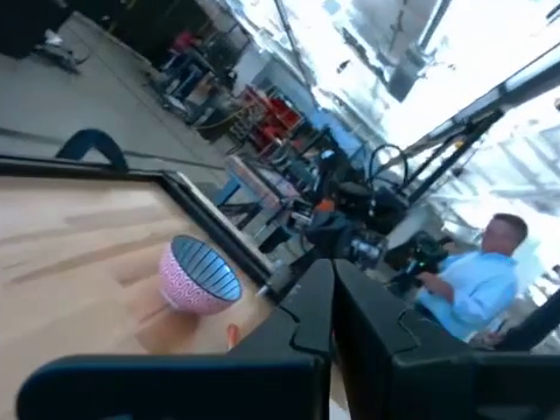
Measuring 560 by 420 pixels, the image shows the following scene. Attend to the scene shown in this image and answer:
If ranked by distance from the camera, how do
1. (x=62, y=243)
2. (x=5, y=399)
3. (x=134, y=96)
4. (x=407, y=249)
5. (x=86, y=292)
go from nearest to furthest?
(x=5, y=399) < (x=86, y=292) < (x=62, y=243) < (x=407, y=249) < (x=134, y=96)

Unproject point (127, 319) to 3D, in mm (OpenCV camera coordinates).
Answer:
(-163, 117, 413)

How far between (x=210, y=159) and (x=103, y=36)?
201.9 cm

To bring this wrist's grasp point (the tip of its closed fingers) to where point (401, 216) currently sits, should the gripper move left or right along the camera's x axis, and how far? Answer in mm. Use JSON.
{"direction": "right", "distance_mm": 209}

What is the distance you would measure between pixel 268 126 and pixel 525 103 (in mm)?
2836

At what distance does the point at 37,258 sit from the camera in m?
0.386

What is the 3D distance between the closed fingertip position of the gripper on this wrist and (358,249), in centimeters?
53.1

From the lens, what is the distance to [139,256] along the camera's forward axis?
1.733 feet

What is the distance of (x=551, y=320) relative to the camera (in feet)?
2.118

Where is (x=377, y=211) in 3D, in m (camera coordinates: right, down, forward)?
(0.182, 0.003, 0.696)

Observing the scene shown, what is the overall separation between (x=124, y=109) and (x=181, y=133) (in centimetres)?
81.4

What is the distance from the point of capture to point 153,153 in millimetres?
3530

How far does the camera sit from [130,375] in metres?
0.034

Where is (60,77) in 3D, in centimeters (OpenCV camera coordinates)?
(-193.6, -116.9, 344.6)

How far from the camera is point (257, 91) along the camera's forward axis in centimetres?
480.3

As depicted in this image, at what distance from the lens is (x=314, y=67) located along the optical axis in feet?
15.175

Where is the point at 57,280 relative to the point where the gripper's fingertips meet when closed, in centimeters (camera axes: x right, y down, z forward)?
(-23.5, 4.9, 27.4)

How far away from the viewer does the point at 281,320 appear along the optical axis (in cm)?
6.8

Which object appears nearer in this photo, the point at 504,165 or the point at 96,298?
the point at 96,298

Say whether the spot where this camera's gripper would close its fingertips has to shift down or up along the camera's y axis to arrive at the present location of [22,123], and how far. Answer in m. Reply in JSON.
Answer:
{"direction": "up", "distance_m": 0.550}

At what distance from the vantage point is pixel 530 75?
8.992ft

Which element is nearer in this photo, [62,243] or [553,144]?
[62,243]

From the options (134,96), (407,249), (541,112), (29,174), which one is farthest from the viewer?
(134,96)

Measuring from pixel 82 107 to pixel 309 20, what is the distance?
2.778 meters

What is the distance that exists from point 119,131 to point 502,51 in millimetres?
3386

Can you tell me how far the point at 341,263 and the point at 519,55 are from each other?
146.38 inches

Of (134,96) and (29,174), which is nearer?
(29,174)
